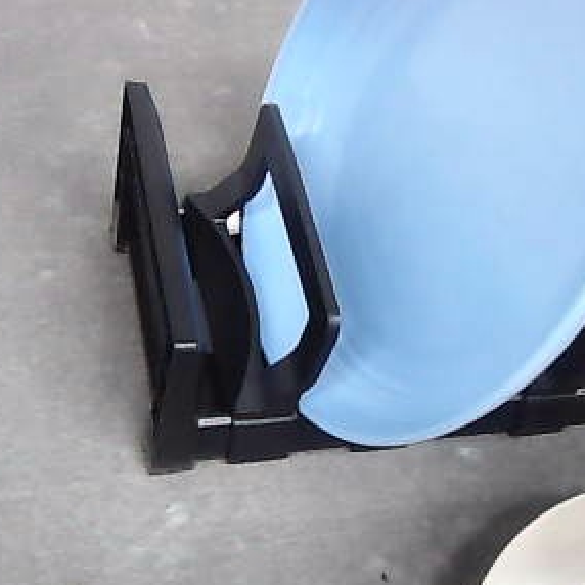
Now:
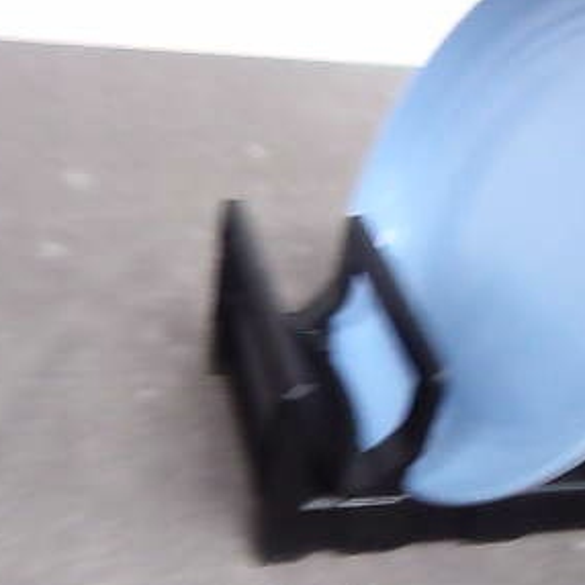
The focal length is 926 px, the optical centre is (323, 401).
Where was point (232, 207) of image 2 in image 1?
[134, 91]
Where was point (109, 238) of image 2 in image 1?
[9, 69]
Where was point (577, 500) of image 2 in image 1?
hidden
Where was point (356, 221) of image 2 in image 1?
[268, 112]
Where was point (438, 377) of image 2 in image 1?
[334, 319]
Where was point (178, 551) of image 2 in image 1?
[73, 458]
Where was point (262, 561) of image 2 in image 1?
[157, 470]
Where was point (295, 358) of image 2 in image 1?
[183, 304]
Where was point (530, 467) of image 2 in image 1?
[407, 424]
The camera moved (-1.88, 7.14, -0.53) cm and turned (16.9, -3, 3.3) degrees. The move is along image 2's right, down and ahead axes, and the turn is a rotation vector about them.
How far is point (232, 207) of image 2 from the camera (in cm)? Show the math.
In image 1: (134, 91)
Lens distortion: small
Without the rotation = (134, 91) rotated by (-16.9, 3, -3.3) degrees = (184, 386)
Shift in y = 386 - 207 = 179 px
Pixels from centre = 386 - 401 = -15 px
Depth = (focal length * move down - pixels from centre * move ahead) / shift = (926 * 7.14 - (-15) * (-0.53)) / 179 = (6611.64 - 7.95) / 179 = 6603.69 / 179 = 36.9 cm
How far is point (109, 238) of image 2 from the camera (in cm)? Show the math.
In image 1: (9, 69)
Lens distortion: small
Without the rotation = (9, 69) rotated by (-16.9, 3, -3.3) degrees = (68, 374)
Shift in y = 374 - 238 = 136 px
Pixels from centre = 374 - 401 = -27 px
Depth = (focal length * move down - pixels from centre * move ahead) / shift = (926 * 7.14 - (-27) * (-0.53)) / 136 = (6611.64 - 14.31) / 136 = 6597.33 / 136 = 48.5 cm
